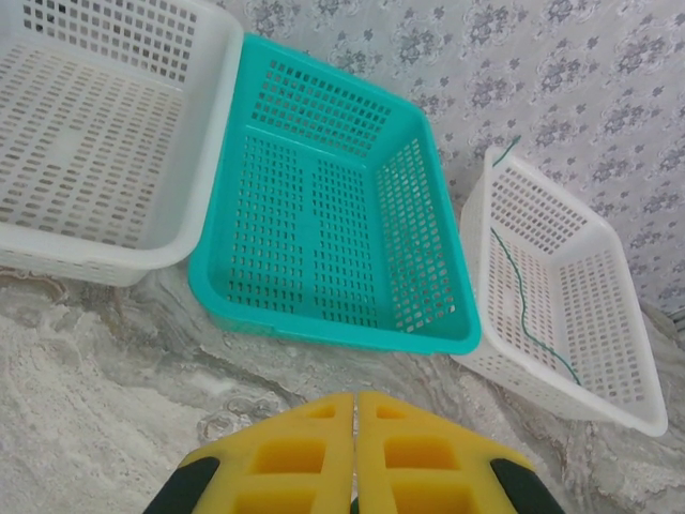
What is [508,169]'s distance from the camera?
623 mm

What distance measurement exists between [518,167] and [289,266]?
385 millimetres

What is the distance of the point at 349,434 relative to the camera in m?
0.070

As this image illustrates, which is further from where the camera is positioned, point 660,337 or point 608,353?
point 660,337

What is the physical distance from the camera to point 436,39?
20.15 inches

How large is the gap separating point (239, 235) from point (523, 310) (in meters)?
0.393

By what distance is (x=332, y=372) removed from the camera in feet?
1.357

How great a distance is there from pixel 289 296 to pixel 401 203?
7.47 inches

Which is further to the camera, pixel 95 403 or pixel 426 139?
pixel 426 139

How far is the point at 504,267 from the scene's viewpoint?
24.99 inches

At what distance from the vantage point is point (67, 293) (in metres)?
0.338

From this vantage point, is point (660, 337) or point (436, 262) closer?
point (436, 262)

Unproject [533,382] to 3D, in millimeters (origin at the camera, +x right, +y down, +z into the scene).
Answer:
(200, 135, 449)

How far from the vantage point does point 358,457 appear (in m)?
0.064

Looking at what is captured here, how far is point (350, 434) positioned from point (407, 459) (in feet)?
0.038

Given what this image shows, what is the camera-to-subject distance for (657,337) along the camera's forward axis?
758 mm

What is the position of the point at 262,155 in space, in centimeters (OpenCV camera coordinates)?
(-10.5, -12.6, 52.0)

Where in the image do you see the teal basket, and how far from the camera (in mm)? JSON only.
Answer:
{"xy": [321, 327], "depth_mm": 310}
